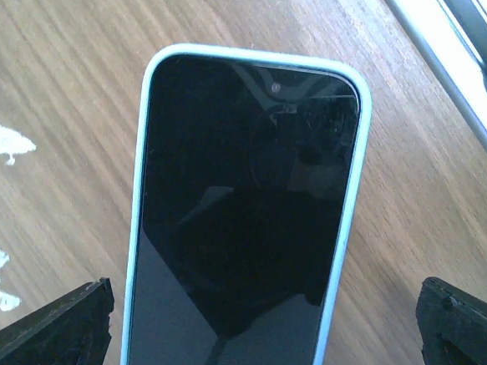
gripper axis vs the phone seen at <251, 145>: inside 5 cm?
Yes.

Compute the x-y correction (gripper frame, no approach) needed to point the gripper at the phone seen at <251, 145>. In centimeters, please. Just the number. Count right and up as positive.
(-0.4, 3.5)

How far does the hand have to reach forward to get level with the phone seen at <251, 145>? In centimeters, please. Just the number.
3.4

